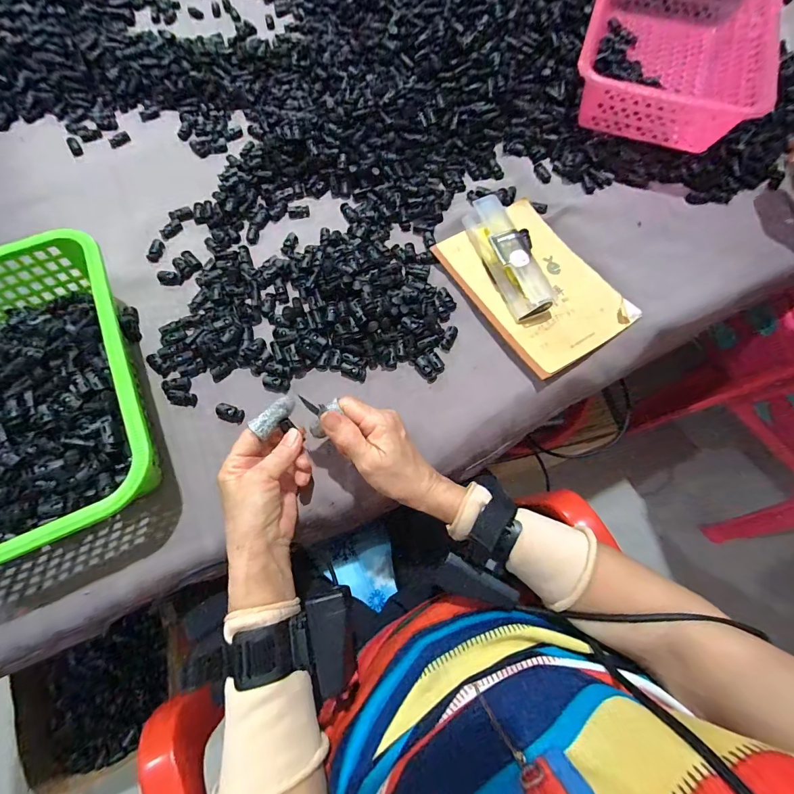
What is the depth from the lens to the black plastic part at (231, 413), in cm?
40.0
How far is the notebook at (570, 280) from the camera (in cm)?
45.2
